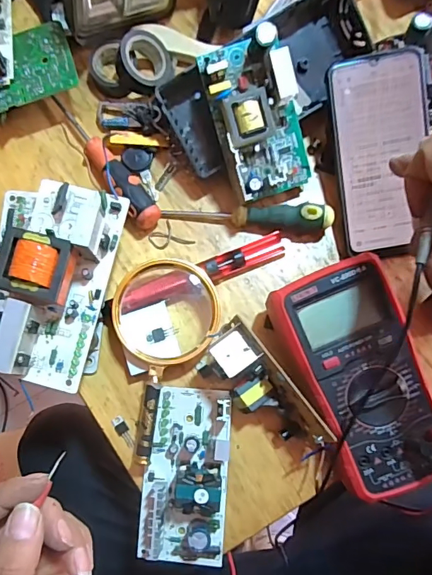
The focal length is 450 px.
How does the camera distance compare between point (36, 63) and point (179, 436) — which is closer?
point (179, 436)

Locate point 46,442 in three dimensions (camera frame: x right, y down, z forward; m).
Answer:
(-0.194, 0.178, 0.478)

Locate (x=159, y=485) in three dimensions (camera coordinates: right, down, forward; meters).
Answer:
(-0.049, 0.171, 0.364)

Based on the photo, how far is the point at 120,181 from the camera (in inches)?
16.15

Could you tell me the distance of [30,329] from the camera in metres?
0.334

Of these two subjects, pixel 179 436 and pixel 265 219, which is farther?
pixel 265 219

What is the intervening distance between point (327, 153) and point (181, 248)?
15.2 cm

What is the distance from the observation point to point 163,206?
43.4 centimetres

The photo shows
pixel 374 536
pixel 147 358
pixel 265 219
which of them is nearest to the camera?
pixel 147 358

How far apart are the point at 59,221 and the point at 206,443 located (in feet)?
0.738

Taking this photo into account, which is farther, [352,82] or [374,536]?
[374,536]

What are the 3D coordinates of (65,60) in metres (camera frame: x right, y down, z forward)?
(-0.140, -0.204, 0.432)

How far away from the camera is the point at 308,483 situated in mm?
377

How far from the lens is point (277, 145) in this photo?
41.9cm

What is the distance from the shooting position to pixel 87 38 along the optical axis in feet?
1.486

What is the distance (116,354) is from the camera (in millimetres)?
397

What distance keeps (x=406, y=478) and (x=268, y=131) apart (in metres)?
0.298

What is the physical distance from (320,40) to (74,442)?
0.458m

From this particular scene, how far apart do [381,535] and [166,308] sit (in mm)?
372

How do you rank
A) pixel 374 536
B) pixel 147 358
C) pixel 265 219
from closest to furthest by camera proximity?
pixel 147 358
pixel 265 219
pixel 374 536

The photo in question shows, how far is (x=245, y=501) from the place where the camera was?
1.213ft

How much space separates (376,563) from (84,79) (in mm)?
602

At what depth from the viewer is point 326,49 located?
453mm
